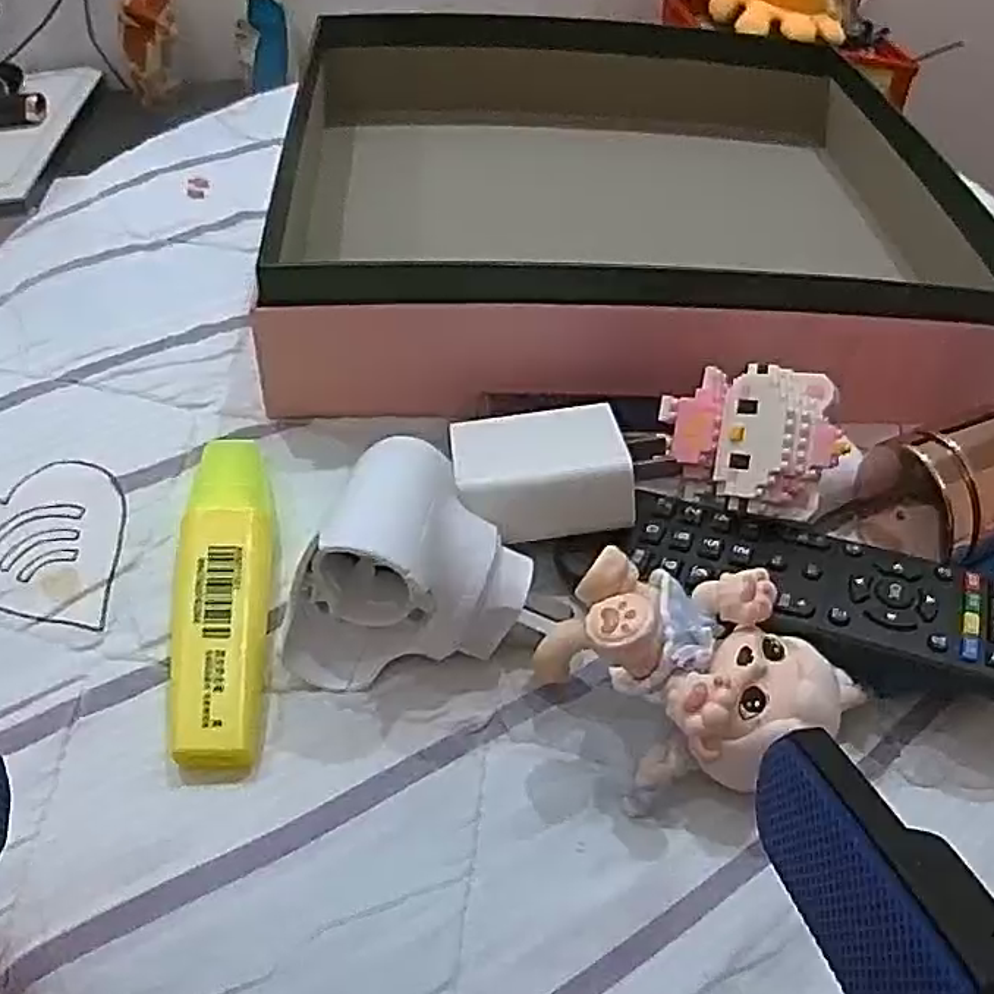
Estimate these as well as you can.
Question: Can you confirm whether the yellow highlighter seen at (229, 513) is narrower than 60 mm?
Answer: Yes.

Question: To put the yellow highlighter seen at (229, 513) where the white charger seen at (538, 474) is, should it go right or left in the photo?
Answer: Right.

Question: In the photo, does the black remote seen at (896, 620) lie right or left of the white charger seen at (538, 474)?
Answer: Right.

